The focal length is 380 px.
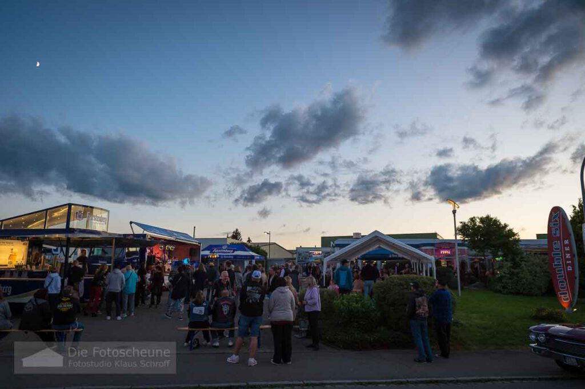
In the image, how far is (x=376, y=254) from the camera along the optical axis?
66.5ft

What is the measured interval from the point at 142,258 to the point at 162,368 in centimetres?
1163

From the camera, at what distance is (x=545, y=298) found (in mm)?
20547

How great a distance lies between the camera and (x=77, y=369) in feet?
22.7

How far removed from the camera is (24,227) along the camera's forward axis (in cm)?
1382

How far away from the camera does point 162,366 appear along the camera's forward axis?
7.22m

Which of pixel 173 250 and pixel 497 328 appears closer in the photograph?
pixel 497 328

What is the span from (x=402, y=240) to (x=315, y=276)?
13706 mm

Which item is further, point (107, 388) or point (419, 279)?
point (419, 279)

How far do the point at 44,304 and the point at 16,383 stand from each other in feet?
6.39

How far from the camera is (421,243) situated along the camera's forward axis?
31516 millimetres

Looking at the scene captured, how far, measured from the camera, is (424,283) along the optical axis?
9.65 m

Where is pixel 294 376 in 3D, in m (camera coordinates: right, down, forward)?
(0.04, 3.20, 6.77)

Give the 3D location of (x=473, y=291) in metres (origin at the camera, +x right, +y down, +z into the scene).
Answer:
(11.70, 6.25, 24.78)

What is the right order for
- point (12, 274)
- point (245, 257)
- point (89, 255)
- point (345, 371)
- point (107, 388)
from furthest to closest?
point (245, 257) > point (89, 255) > point (12, 274) > point (345, 371) > point (107, 388)

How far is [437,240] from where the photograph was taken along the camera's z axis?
34.8 metres

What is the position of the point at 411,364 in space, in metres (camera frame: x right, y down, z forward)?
(2.39, 3.43, 7.75)

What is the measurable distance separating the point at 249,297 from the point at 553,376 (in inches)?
230

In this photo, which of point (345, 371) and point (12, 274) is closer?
point (345, 371)

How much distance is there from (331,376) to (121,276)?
851cm

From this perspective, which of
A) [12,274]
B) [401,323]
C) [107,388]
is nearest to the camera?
[107,388]

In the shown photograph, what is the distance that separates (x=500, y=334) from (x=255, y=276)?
7265 mm

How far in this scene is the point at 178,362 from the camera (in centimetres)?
753
